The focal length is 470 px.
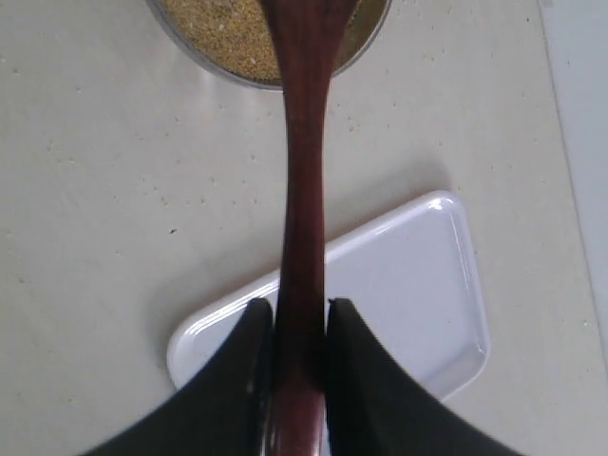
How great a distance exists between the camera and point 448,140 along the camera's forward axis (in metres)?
0.384

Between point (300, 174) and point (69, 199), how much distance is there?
214mm

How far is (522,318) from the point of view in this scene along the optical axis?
0.474 m

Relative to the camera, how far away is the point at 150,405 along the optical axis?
1.047ft

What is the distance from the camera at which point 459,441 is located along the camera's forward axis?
6.3 centimetres

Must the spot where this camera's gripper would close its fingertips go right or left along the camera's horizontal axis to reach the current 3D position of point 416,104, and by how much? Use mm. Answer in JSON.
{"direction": "right", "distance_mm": 89}

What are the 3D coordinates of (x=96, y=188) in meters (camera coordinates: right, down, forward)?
(-0.120, -0.012, 0.275)

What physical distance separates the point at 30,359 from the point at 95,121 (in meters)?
0.146

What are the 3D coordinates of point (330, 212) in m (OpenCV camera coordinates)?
(0.021, 0.003, 0.348)

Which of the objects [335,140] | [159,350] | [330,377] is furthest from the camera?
[335,140]

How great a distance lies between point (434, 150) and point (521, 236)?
142 millimetres

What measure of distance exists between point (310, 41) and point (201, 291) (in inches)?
9.68

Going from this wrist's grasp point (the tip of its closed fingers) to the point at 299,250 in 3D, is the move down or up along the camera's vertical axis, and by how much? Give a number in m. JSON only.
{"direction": "up", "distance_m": 0.023}

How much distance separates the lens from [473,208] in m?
0.413

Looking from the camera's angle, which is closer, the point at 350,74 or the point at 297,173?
the point at 297,173

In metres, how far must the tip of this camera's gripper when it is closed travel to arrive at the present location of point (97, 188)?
0.200

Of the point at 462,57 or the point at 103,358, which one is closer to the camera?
the point at 103,358

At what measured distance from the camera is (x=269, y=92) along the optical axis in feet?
1.009

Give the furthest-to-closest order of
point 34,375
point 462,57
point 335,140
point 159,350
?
point 462,57, point 335,140, point 159,350, point 34,375

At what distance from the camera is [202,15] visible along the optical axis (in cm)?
23.7

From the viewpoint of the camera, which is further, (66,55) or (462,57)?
(462,57)

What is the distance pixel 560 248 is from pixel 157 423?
19.57 inches

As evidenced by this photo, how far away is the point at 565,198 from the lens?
1.524 ft

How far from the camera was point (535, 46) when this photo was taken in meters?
0.403

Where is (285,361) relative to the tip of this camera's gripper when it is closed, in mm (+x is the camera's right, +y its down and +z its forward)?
(-3, 1, -19)

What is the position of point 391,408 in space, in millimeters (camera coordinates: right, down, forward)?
(14, 31, 72)

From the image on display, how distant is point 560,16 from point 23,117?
39.8 cm
